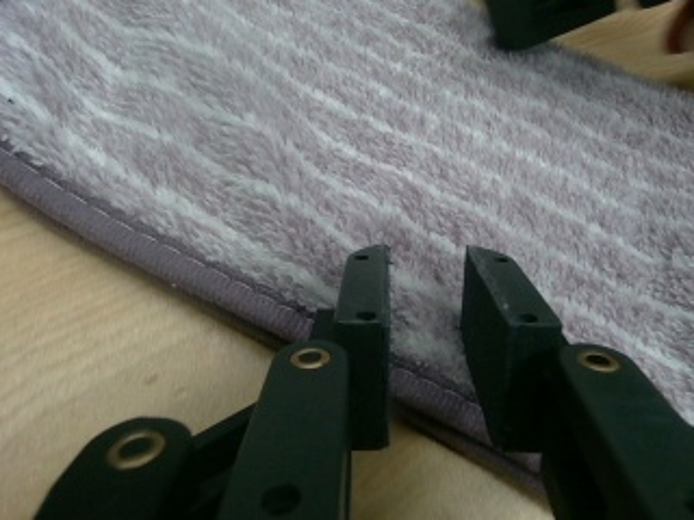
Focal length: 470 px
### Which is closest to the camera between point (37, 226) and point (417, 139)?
point (37, 226)

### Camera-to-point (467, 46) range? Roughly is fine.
approx. 18 cm

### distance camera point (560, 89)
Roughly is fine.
approx. 18 cm

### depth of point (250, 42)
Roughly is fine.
approx. 16 cm

